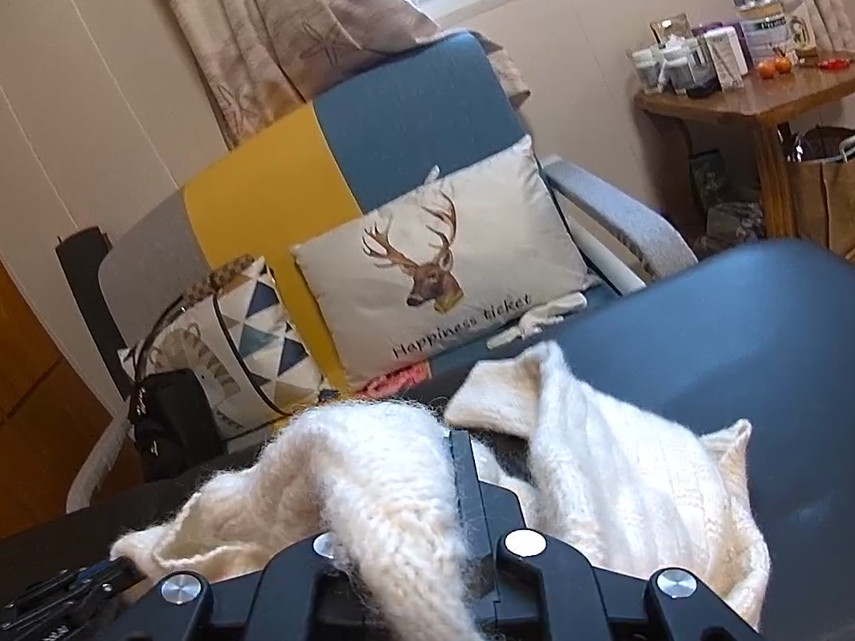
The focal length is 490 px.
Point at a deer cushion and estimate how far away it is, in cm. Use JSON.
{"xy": [457, 258], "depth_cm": 87.2}
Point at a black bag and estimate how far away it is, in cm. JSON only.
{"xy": [176, 435], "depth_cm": 90.3}
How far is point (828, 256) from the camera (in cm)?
36.9
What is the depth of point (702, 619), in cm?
5.5
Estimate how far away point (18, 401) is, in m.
1.205
